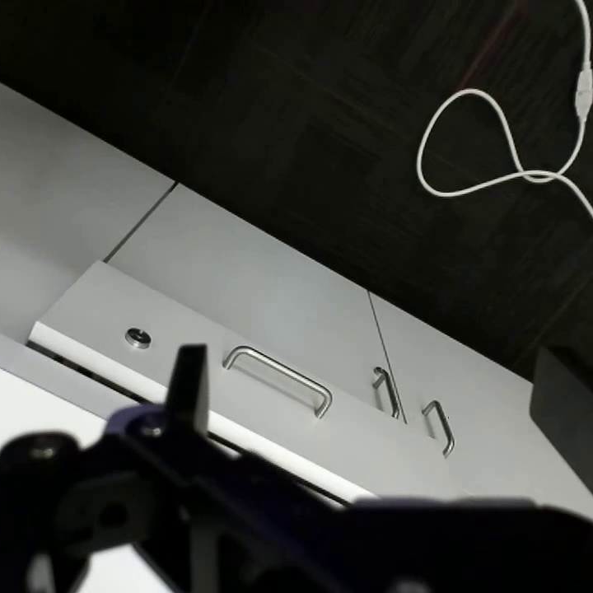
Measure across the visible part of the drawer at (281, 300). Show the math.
Physical size ~ 43.7 cm
Edge pixels: (143, 223), (386, 359)
Size in the image = sqrt((386 - 143)**2 + (359 - 223)**2) = 278 px
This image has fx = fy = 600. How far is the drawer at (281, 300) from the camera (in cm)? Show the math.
Depth = focal length * physical size / size in the image = 600 * 43.7 / 278 = 94.3 cm
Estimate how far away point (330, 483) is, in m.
0.537
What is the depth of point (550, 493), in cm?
83.0
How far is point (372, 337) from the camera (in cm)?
103.6
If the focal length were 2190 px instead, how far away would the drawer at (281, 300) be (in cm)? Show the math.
Depth = focal length * physical size / size in the image = 2190 * 43.7 / 278 = 344.3 cm
